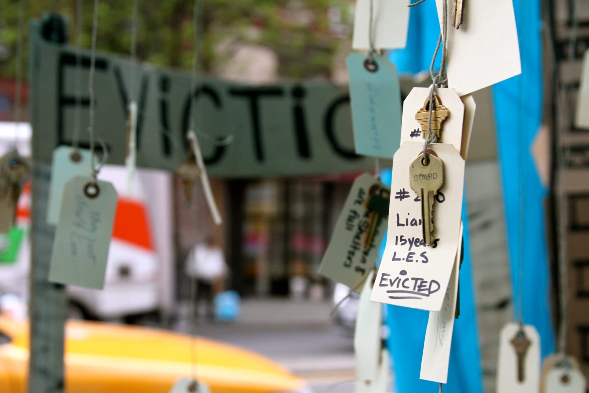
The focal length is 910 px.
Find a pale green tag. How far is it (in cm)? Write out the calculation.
Pixel: (353, 237)
Edge pixels: (342, 283), (367, 173)
Size in pixels = sqrt((367 - 342)^2 + (283 - 173)^2) = 113 px
Actual size ≈ 9.3 cm
Distance = focal length * actual size / size in pixels = 910 * 9.3 / 113 = 74.9 cm
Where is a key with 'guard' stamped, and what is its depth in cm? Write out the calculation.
Pixel: (426, 187)
Edge pixels: (427, 151), (427, 244)
Size in pixels = 244 - 151 = 93 px
Actual size ≈ 5.9 cm
Distance = focal length * actual size / size in pixels = 910 * 5.9 / 93 = 57.7 cm
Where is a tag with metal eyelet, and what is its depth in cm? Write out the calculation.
Pixel: (83, 232)
Edge pixels: (74, 284), (92, 178)
Size in pixels = sqrt((92 - 74)^2 + (284 - 178)^2) = 108 px
Actual size ≈ 9.1 cm
Distance = focal length * actual size / size in pixels = 910 * 9.1 / 108 = 76.7 cm
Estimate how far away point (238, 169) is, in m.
1.125
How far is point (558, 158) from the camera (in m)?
1.022
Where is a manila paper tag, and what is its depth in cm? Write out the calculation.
Pixel: (405, 238)
Edge pixels: (409, 307), (435, 144)
Size in pixels = sqrt((435 - 409)^2 + (307 - 144)^2) = 165 px
Actual size ≈ 10.5 cm
Distance = focal length * actual size / size in pixels = 910 * 10.5 / 165 = 57.9 cm
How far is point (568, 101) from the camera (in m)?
1.046
